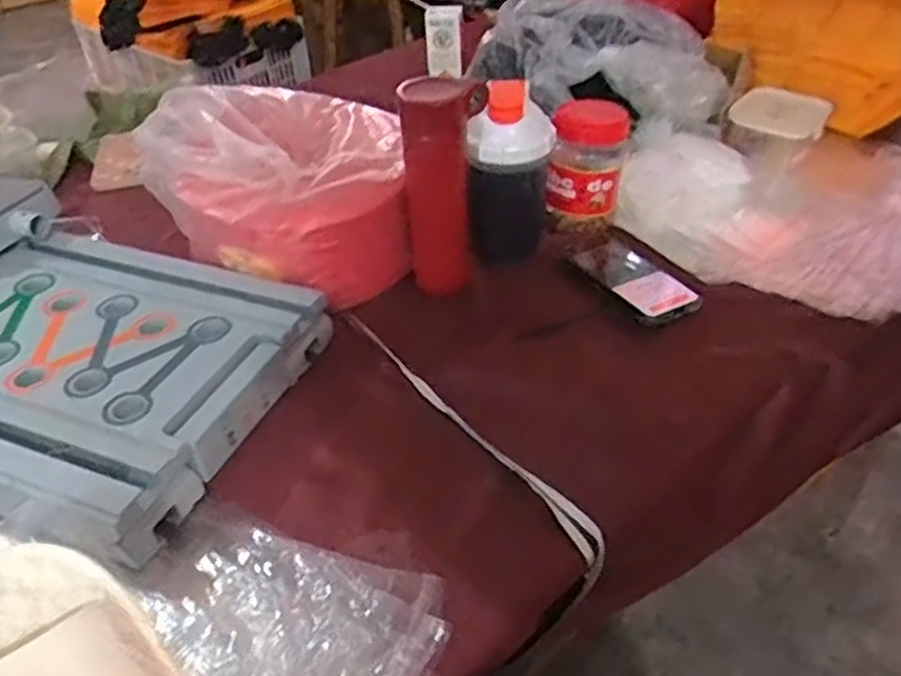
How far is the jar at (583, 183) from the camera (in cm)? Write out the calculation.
Edges: (594, 99), (578, 250)
Actual size ≈ 18.1 cm
Size in the image = √((594 − 578)² + (250 − 99)²) = 152 px
Focal length ≈ 740 px
Distance from the camera = focal length × actual size ÷ size in the image = 740 × 18.1 ÷ 152 = 88.1 cm
